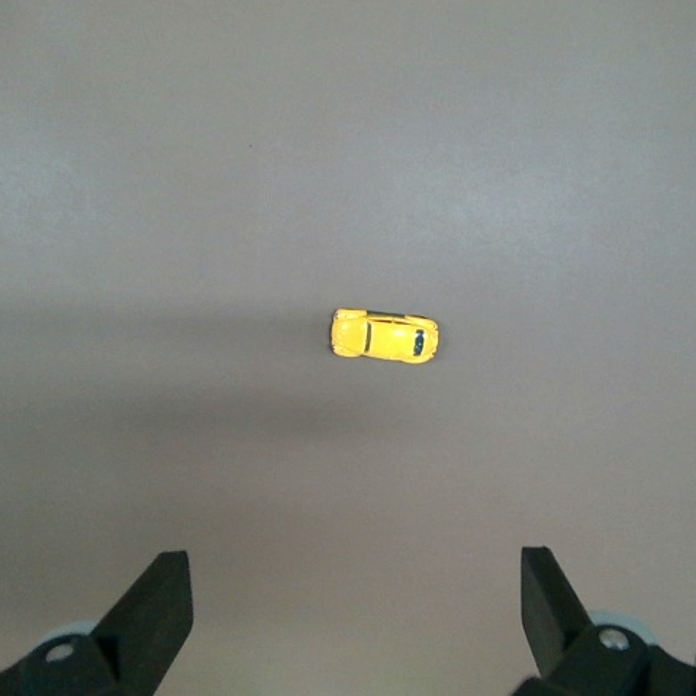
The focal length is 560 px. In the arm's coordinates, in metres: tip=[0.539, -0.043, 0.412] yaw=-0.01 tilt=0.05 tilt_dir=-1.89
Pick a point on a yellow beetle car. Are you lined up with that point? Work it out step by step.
Yellow beetle car: pixel (360, 332)
Where the gripper would land: (386, 345)
Gap right in the picture ≈ -0.025 m
Gap up in the picture ≈ 0.013 m
Picture right, in the arm's axes = (cos(yaw), sin(yaw)) = (cos(-0.01), sin(-0.01)) = (1.000, -0.010)
Picture up, in the arm's axes = (-sin(yaw), cos(yaw)) = (0.010, 1.000)
Move = gap right × picture right + gap up × picture up = -0.025 × (1.000, -0.010) + 0.013 × (0.010, 1.000) = (-0.025, 0.013) m
Target = tip + move = (0.539, -0.043) + (-0.025, 0.013) = (0.514, -0.030) m
Distance to move = √((-0.025)² + 0.013²) = 0.028 m
Lined up (within 0.02 m)? 0.028 ≥ 0.02, so no
